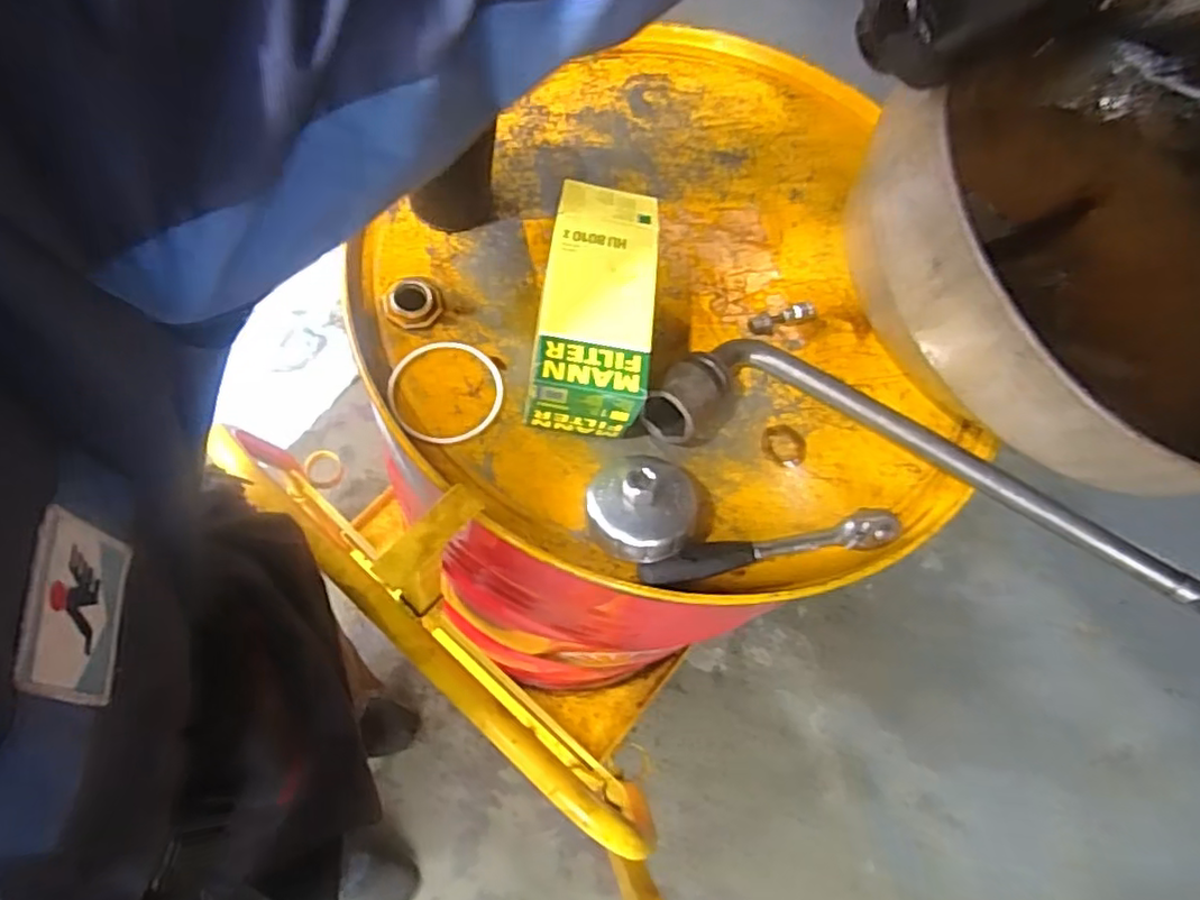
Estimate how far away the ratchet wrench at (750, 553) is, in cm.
51.0
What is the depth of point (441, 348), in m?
0.550
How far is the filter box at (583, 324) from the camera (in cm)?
55.0
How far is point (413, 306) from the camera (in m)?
0.572
